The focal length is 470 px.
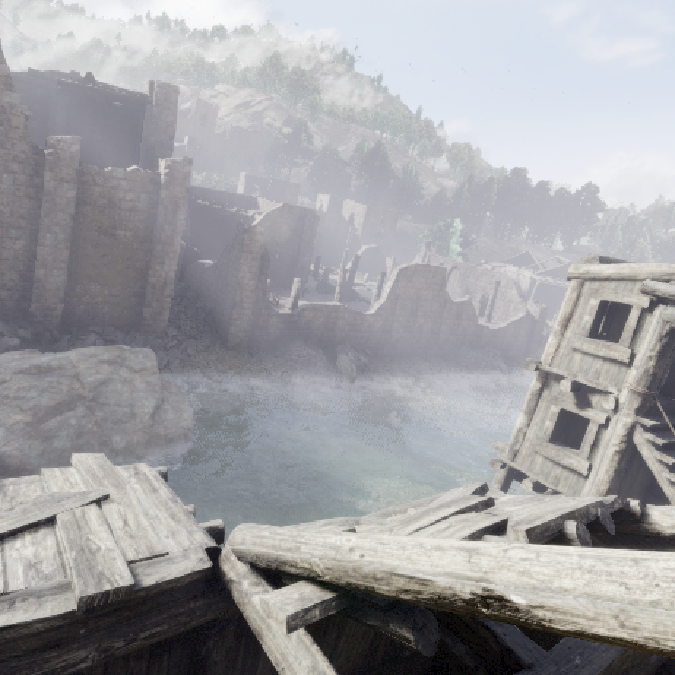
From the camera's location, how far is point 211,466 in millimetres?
17641

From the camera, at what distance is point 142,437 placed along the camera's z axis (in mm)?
16089

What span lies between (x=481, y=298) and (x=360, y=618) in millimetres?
45940

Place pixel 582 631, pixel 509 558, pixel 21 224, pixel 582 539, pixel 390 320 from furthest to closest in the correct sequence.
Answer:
pixel 390 320
pixel 21 224
pixel 582 539
pixel 509 558
pixel 582 631

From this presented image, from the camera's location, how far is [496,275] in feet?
154

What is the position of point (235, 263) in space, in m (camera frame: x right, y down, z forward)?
(-5.75, -4.20, 25.58)

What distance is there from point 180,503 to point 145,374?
40.8 feet

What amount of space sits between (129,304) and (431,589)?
74.2 feet

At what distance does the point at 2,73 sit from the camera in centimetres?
1682

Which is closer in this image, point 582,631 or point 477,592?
point 582,631

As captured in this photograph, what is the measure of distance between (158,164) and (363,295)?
23523 mm

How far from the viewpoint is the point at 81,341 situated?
2132 cm

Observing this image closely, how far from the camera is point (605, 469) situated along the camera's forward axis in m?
11.5

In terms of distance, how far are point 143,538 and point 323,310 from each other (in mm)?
25059

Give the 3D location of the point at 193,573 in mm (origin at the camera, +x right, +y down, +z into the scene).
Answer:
(-1514, 2427, 4971)

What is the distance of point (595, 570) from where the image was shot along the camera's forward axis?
8.67 ft

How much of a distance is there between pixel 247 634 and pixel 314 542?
8.32ft

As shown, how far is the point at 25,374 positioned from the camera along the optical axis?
14.1m

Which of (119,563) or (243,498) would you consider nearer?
(119,563)

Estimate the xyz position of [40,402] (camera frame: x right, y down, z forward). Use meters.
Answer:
(-9.32, 2.02, 14.00)

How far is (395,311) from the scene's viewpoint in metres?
33.6

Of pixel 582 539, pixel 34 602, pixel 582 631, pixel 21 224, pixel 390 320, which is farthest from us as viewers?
pixel 390 320

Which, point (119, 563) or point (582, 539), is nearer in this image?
point (119, 563)
